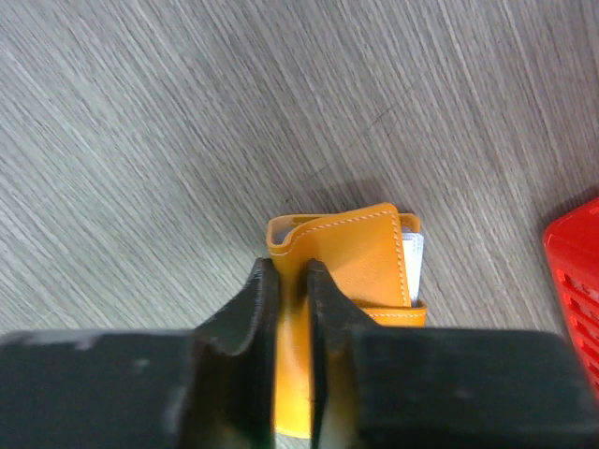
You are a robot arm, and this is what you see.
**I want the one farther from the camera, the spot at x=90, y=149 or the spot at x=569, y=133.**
the spot at x=569, y=133

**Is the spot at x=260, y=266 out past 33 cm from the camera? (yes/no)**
no

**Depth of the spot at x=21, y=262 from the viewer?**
14.8 cm

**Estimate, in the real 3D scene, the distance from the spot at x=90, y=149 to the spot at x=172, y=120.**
3.3 cm

